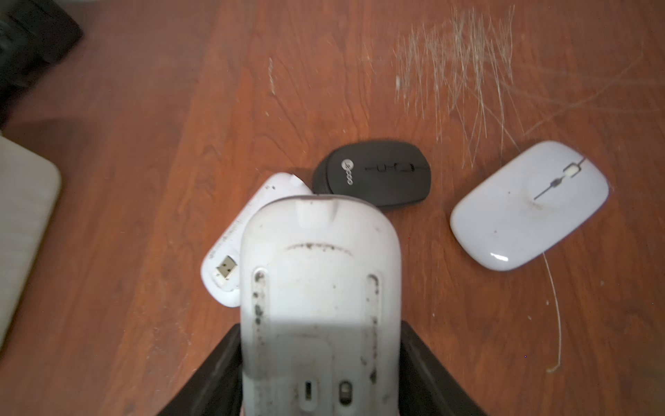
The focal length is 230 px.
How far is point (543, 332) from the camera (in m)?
0.161
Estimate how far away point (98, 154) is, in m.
0.266
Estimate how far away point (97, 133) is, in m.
0.276
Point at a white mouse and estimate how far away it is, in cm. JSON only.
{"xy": [541, 195], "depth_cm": 16.4}
